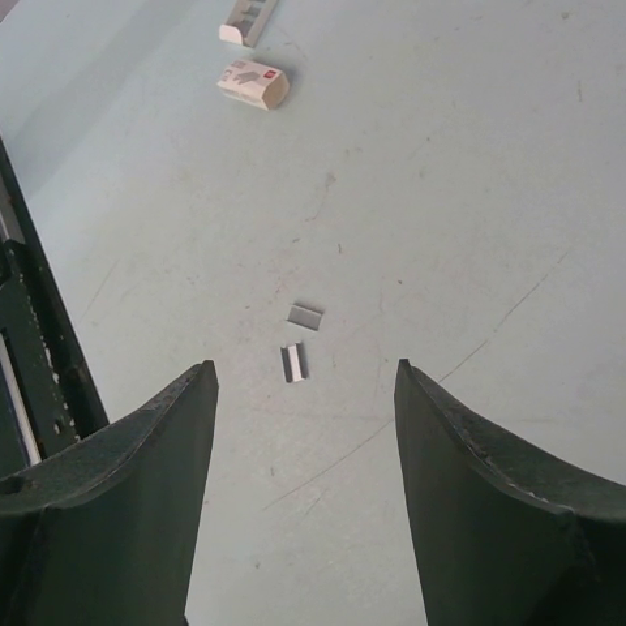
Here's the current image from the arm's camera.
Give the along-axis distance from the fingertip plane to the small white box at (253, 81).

13.5 inches.

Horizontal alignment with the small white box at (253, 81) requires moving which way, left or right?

Left.

